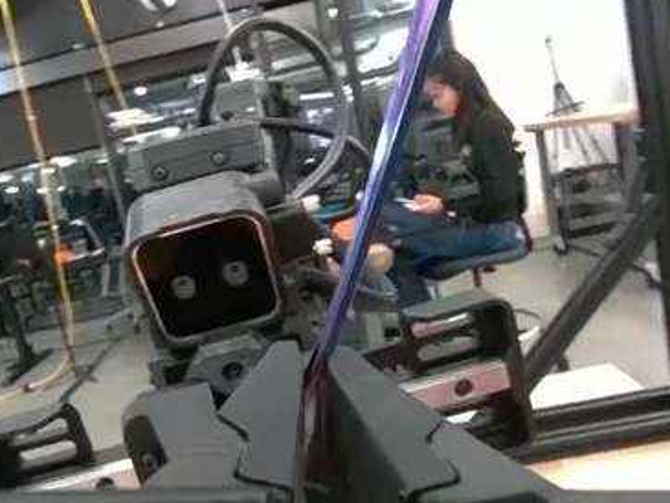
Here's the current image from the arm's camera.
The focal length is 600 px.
### Need the closer of point <112, 393> and point <4, 461> to the camera.
A. point <112, 393>
B. point <4, 461>
B. point <4, 461>

### Need the closer of point <571, 105> and point <478, 208> to the camera.
A. point <571, 105>
B. point <478, 208>
B. point <478, 208>

### Need the closer of point <397, 423> and point <568, 131> to the camera.
A. point <397, 423>
B. point <568, 131>
A. point <397, 423>

